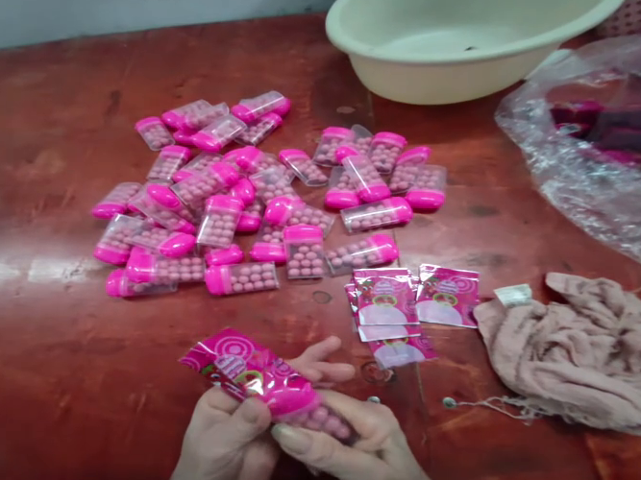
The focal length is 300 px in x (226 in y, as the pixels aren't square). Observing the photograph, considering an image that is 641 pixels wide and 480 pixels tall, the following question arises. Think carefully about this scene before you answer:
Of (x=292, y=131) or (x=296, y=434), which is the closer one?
(x=296, y=434)

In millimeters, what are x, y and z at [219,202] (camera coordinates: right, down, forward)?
(-107, -52, 314)

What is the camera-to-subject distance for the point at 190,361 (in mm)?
159

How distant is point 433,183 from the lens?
0.355 metres

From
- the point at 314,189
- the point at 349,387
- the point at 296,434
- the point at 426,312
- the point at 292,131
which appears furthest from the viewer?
the point at 292,131

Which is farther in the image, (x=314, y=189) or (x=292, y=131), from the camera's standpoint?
(x=292, y=131)

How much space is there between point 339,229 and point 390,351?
165 mm

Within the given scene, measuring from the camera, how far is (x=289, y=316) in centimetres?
27.7

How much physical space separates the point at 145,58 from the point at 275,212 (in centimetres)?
52.0

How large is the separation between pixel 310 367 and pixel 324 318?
0.340 feet

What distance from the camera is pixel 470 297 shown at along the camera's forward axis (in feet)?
0.940

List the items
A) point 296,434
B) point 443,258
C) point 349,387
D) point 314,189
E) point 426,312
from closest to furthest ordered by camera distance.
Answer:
1. point 296,434
2. point 349,387
3. point 426,312
4. point 443,258
5. point 314,189

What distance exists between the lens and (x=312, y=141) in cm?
41.0

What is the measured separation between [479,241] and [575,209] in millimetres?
96

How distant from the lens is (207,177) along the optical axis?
0.324 metres

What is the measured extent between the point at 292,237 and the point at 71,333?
25.5 centimetres

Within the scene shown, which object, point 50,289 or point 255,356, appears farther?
point 50,289

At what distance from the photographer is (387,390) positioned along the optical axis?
24.4 cm

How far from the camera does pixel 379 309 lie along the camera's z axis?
27.6 cm

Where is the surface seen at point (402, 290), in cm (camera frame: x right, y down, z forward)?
(7.6, 6.3, 28.8)

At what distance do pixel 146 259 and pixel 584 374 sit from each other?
36.8cm

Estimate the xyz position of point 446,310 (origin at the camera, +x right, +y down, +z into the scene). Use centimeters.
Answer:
(11.2, 8.5, 27.9)

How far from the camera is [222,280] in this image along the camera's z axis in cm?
27.8
